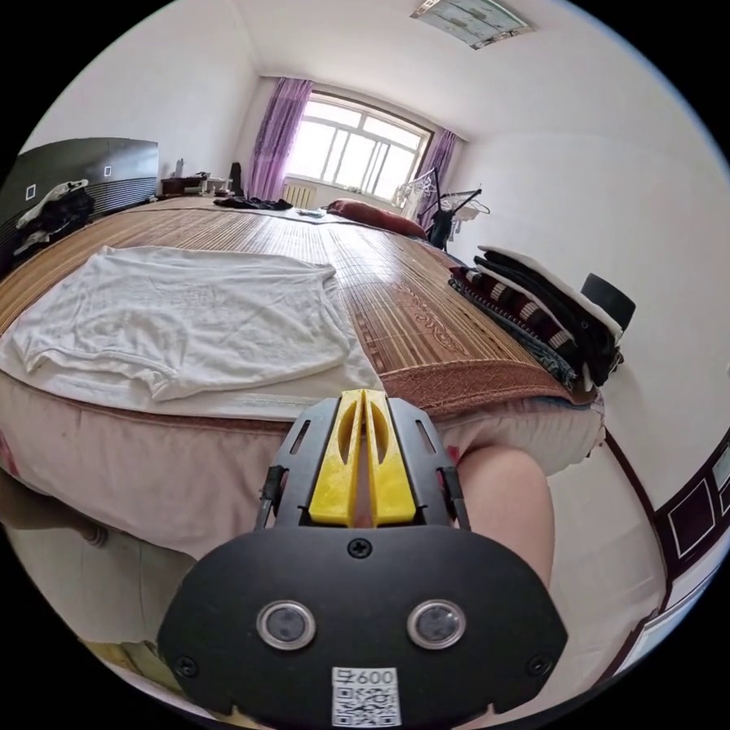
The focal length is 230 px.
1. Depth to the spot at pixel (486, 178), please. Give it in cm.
The spot at pixel (486, 178) sits about 263.8 cm away.
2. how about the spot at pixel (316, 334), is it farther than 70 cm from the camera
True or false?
False
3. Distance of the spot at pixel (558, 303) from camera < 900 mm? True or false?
True
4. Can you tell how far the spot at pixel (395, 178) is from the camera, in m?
Approximately 3.582 m.
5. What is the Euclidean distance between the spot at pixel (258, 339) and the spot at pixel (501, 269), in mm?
The distance is about 625 mm.
